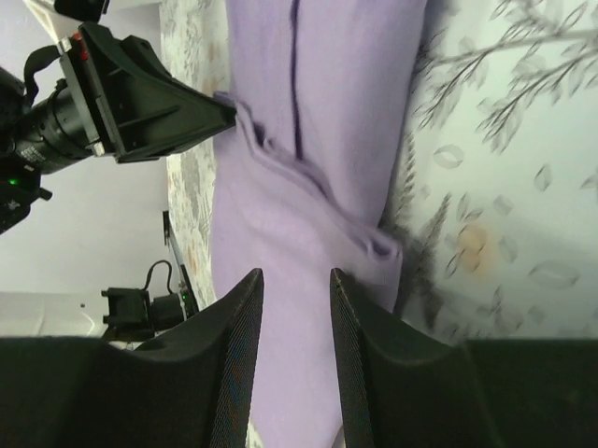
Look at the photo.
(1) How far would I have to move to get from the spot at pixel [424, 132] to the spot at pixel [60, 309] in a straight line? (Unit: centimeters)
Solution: 59.0 centimeters
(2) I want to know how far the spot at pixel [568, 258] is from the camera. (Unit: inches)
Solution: 3.4 inches
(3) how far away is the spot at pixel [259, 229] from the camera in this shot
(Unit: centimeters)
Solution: 23.5 centimeters
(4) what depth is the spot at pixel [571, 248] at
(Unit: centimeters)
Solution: 8.5 centimeters
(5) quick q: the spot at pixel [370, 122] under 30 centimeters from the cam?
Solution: yes
